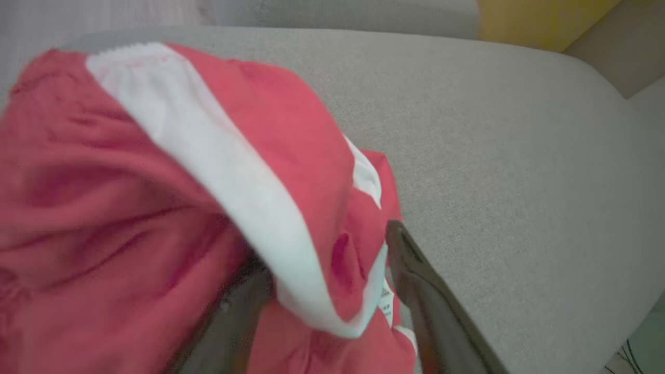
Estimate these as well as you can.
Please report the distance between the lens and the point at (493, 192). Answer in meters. about 0.324m
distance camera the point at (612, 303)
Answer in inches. about 12.6in
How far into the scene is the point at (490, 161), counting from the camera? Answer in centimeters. about 34.8cm
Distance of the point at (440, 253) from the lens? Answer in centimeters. about 25.6cm
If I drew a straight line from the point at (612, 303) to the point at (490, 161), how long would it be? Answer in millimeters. about 238mm
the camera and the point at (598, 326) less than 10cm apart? no
